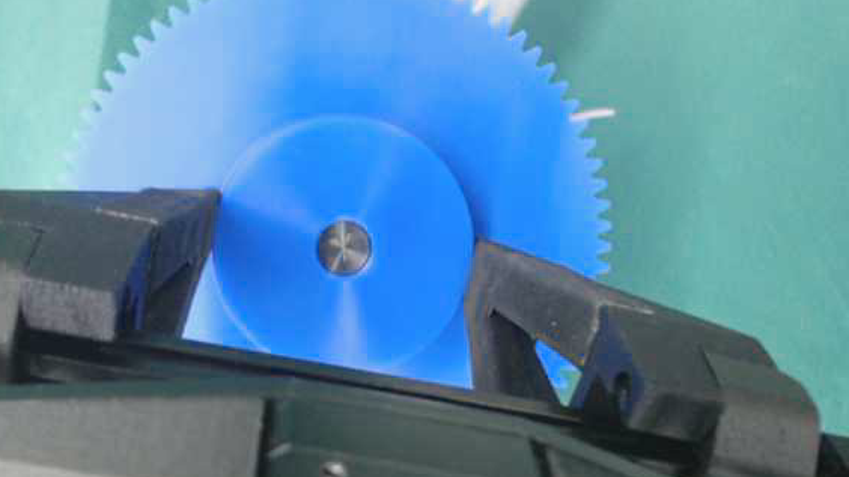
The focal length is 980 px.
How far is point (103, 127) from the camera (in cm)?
19.4
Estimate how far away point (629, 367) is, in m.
0.132
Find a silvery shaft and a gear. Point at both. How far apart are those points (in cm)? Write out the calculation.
Silvery shaft: at (345, 250), depth ~ 19.6 cm
Gear: at (339, 170), depth ~ 19.3 cm
Offset in the image plane ~ 1.6 cm
Depth offset = 19.6 - 19.3 = 0.3 cm
Total distance = sqrt(offset in the image plane**2 + depth offset**2) = sqrt(1.6**2 + 0.3**2) = 1.6 cm
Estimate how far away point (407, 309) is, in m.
0.198
